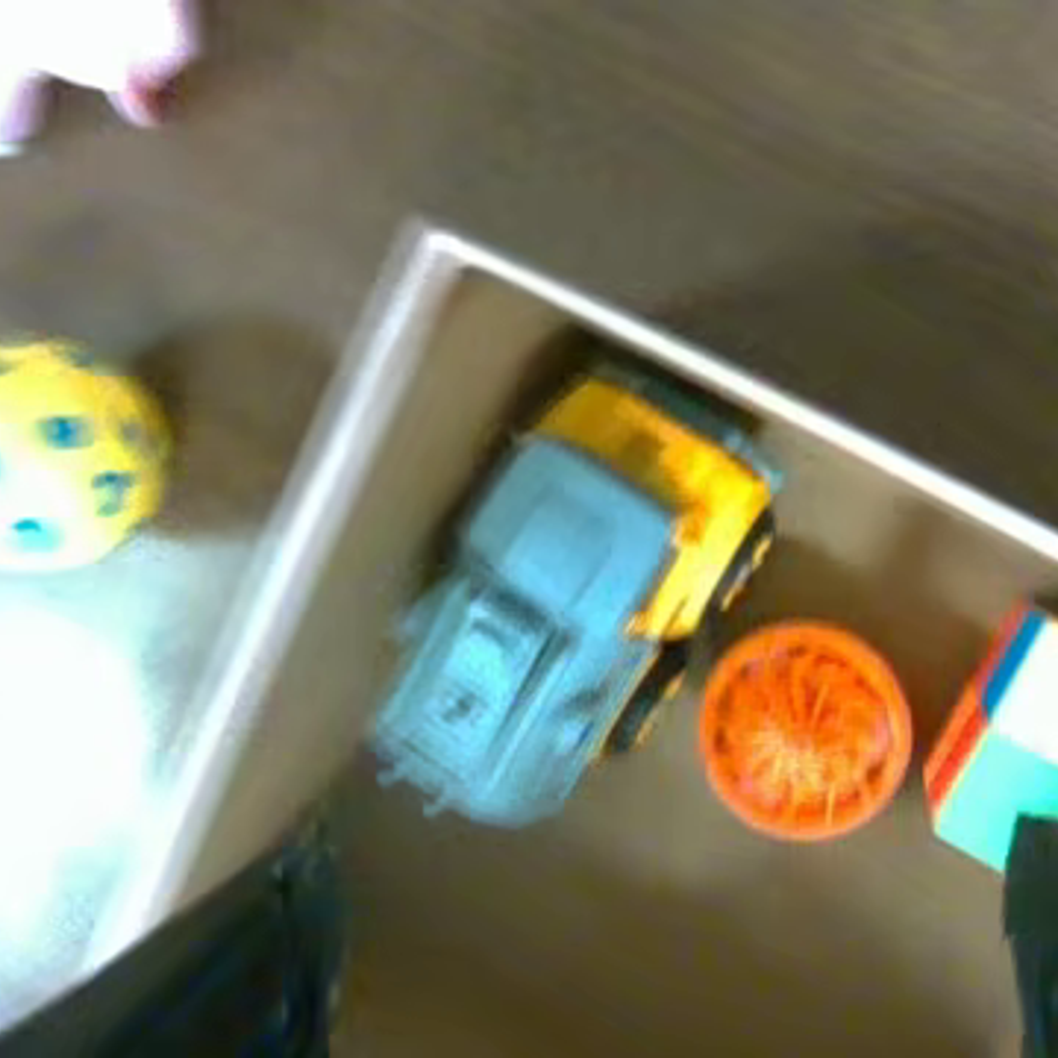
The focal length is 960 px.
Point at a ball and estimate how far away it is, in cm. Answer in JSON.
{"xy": [22, 439], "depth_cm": 25.6}
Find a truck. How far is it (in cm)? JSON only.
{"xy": [615, 533], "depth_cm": 19.8}
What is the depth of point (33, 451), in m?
0.256
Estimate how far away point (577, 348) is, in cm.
25.1
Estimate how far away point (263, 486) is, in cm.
29.6
